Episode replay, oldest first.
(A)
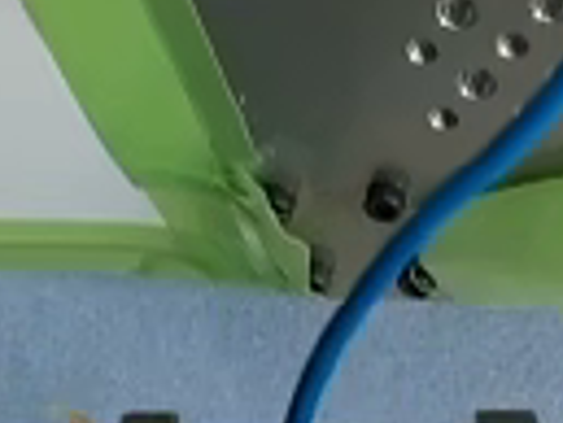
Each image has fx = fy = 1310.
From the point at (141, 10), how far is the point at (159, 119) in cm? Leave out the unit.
3.7
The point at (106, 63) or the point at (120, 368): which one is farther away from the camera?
point at (120, 368)
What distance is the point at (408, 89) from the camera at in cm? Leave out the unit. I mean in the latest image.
30.4
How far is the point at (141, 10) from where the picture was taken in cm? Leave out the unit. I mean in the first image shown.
30.9
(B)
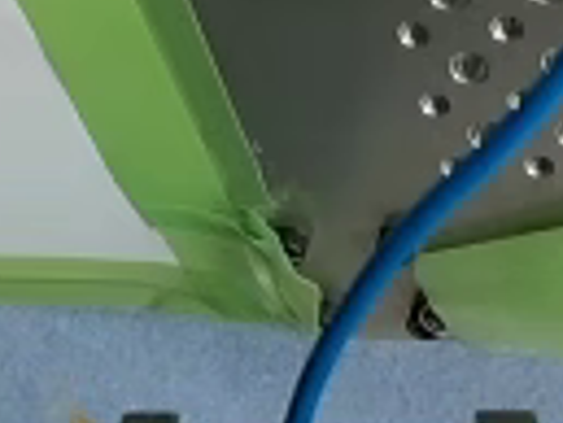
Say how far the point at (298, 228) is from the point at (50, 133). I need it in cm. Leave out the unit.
7.1
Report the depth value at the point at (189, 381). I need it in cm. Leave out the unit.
43.9
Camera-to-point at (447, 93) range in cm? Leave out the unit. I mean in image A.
30.2
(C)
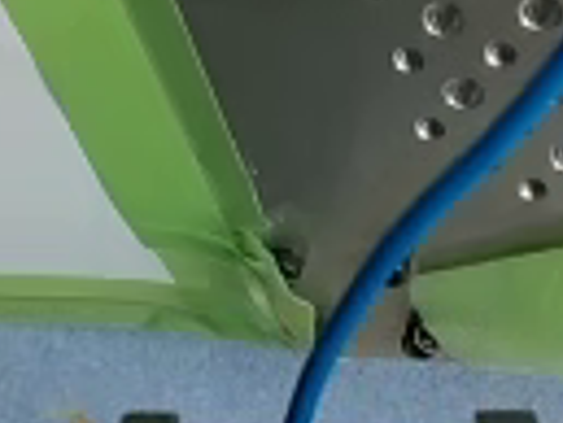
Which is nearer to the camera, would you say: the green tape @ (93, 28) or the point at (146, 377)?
green tape @ (93, 28)
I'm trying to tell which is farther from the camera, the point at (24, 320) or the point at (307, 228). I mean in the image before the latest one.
point at (24, 320)
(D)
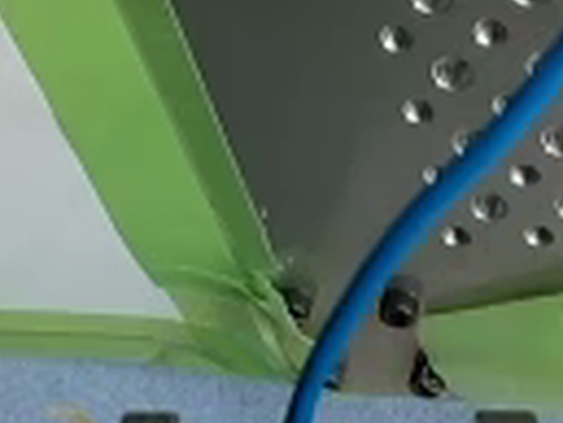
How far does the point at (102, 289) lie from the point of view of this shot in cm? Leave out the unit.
39.1
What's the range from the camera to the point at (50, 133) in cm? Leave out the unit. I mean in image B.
35.2
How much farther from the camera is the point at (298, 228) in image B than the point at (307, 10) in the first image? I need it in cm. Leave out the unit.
5.3
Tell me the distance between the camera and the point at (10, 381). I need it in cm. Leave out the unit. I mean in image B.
45.8
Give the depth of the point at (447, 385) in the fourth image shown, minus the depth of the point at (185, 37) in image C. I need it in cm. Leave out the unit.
5.7
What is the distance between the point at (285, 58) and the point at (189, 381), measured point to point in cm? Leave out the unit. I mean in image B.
16.7
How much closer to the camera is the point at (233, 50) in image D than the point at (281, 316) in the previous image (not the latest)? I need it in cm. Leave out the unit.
7.3
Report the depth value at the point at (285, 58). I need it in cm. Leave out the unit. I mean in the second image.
30.3
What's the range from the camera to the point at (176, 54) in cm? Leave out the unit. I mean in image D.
30.3
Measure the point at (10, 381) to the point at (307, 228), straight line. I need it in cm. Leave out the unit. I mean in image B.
16.0
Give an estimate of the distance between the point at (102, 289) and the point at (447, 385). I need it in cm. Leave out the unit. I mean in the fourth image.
10.7
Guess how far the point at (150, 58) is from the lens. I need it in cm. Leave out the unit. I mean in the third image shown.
31.1
